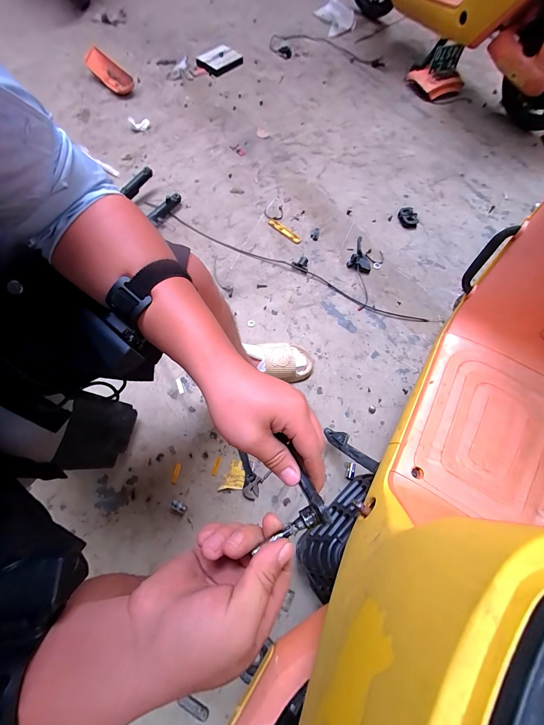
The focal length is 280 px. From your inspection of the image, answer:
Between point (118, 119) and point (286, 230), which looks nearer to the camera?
point (286, 230)

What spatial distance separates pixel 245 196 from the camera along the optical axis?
46.05 inches

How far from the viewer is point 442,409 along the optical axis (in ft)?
1.772

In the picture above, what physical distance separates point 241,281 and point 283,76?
1.218 metres

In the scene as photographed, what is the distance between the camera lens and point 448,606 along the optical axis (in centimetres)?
18.7

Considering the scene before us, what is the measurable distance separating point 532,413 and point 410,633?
516 millimetres

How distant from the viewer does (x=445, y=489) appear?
46.9 centimetres

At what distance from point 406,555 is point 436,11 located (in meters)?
2.073

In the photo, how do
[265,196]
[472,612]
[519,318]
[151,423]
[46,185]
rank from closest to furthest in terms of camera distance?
[472,612], [46,185], [519,318], [151,423], [265,196]

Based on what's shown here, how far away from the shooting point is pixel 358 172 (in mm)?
1208

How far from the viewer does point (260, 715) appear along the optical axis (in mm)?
384

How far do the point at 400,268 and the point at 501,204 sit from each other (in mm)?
593

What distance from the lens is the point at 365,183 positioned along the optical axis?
3.922 ft

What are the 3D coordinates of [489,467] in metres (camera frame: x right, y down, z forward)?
(0.373, 0.180, 0.486)

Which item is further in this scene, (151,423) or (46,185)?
(151,423)

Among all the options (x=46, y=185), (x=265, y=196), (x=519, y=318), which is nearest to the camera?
(x=46, y=185)

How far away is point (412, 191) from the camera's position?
119.1 centimetres

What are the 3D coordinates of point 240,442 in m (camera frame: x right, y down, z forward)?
(-0.026, 0.066, 0.234)

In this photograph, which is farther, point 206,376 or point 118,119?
point 118,119

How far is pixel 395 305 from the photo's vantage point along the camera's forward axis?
3.175ft

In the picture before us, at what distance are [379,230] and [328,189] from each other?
28.1 cm

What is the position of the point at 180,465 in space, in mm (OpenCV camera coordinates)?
(-252, 284, 782)

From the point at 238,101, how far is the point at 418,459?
1.745 meters
